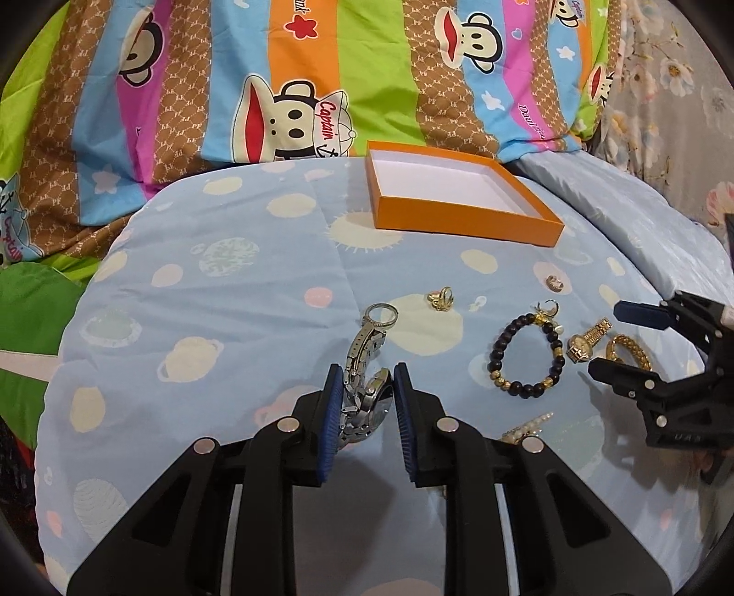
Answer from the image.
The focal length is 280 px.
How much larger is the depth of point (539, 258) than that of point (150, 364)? It's 0.111 m deeper.
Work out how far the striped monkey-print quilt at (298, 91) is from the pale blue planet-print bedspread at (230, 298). The distance is about 0.402 m.
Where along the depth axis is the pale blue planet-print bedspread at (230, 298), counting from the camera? Close to 0.176 m.
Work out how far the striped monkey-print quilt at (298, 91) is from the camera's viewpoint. Roughly 0.377 m.
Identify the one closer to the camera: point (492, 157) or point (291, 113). Should be point (291, 113).
